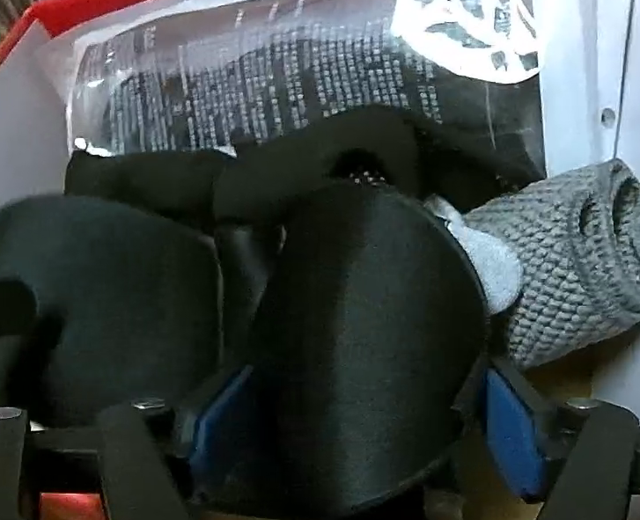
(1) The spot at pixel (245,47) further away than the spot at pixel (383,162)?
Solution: Yes
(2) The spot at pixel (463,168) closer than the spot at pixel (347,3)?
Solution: Yes
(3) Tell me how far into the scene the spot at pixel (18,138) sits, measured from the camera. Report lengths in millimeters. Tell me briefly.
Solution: 299 millimetres or so.
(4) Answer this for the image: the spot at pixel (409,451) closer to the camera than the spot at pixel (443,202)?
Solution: Yes
